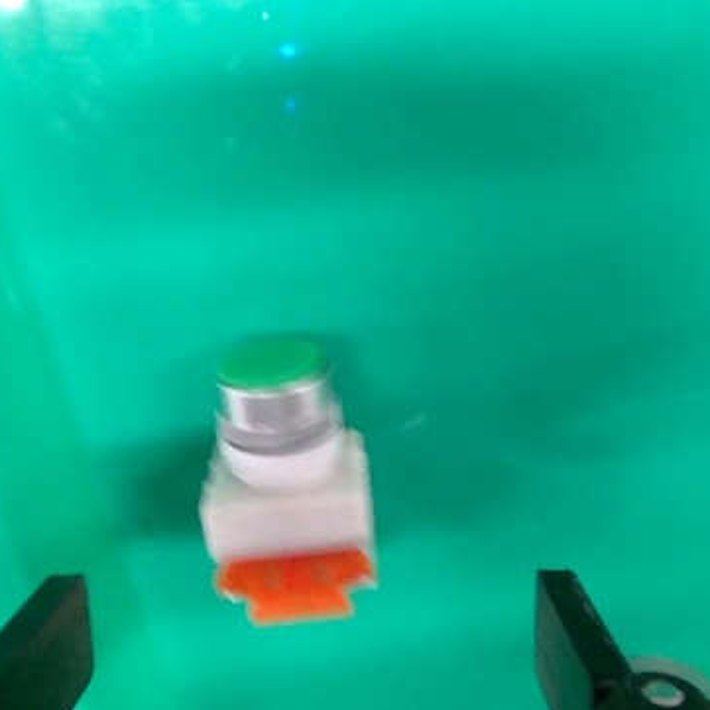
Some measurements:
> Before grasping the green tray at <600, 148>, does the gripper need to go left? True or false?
false
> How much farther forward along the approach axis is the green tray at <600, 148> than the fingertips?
about 1.9 cm
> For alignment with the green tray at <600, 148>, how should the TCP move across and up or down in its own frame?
right: 6.4 cm, up: 10.4 cm
